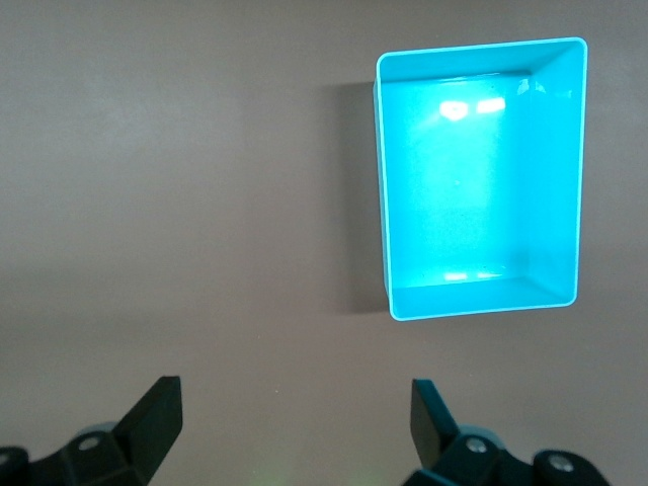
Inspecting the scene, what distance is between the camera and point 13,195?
22.02 inches

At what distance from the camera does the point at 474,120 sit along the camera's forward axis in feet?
1.80

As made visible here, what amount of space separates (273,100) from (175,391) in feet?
1.54

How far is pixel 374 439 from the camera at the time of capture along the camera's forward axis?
0.65 m

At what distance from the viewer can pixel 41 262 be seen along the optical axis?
22.78 inches

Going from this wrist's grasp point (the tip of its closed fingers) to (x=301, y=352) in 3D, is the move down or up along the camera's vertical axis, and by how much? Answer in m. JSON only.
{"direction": "down", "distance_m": 0.110}

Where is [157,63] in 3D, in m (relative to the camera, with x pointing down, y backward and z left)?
(-0.247, -0.528, 0.230)

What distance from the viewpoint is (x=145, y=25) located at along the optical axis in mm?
519

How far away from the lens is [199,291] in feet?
1.94

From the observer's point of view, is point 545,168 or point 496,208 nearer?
point 545,168

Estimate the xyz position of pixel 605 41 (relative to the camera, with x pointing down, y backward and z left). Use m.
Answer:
(-0.279, -0.532, -0.382)

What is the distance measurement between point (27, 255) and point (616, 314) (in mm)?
904

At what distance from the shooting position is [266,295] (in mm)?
594

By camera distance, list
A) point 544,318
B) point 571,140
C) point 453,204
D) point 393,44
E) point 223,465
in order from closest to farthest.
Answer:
1. point 571,140
2. point 393,44
3. point 453,204
4. point 544,318
5. point 223,465

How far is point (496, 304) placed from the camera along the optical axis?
0.51 m

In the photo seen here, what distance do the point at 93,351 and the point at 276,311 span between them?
0.30m

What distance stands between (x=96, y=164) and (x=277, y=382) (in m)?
0.42

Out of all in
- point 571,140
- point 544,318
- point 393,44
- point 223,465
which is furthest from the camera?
point 223,465

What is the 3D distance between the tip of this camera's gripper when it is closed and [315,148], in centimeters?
43.6

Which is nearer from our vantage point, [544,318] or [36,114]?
[36,114]

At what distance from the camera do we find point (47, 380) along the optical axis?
0.62 metres

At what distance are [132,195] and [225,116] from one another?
17.7cm

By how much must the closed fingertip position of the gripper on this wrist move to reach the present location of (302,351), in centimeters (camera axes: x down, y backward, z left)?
(10.8, -44.9, 2.7)

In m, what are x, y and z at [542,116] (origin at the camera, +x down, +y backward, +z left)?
(-0.173, -0.526, -0.292)

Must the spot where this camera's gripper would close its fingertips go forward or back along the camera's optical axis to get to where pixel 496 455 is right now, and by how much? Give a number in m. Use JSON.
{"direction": "back", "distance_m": 0.063}

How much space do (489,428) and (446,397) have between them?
0.10 metres

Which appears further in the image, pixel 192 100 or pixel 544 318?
pixel 544 318
